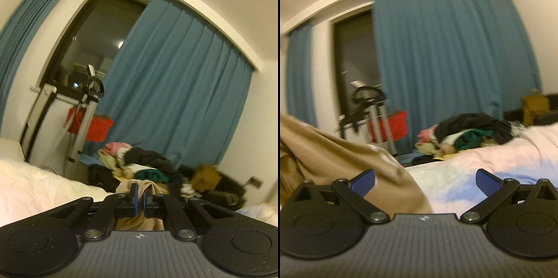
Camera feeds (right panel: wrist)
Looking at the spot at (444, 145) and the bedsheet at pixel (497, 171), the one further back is the spot at (444, 145).
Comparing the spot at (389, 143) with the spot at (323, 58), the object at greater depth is the spot at (323, 58).
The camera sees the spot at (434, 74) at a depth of 4.6 ft.
